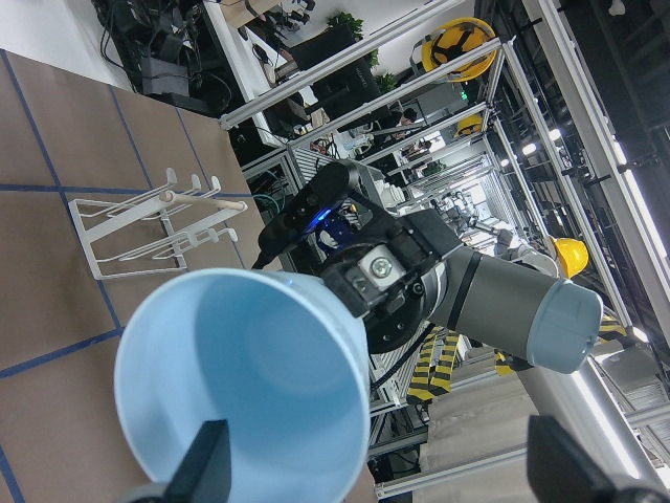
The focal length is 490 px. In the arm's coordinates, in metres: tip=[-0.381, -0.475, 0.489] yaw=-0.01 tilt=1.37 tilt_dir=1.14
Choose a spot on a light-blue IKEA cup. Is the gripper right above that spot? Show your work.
Light-blue IKEA cup: pixel (262, 351)
Where the gripper would land: (352, 435)
Error right in the picture ≈ -0.003 m
Error up in the picture ≈ 0.056 m
Picture right, in the arm's axes = (cos(yaw), sin(yaw)) = (cos(-0.01), sin(-0.01)) = (1.000, -0.010)
Picture up, in the arm's axes = (-sin(yaw), cos(yaw)) = (0.010, 1.000)
Move = error right · picture right + error up · picture up = -0.003 · (1.000, -0.010) + 0.056 · (0.010, 1.000) = (-0.002, 0.056) m
Goal = tip + move = (-0.381, -0.475) + (-0.002, 0.056) = (-0.383, -0.419) m
Length of the move = √((-0.002)² + 0.056²) = 0.056 m
Lined up (within 0.02 m)? 0.056 ≥ 0.02, so no
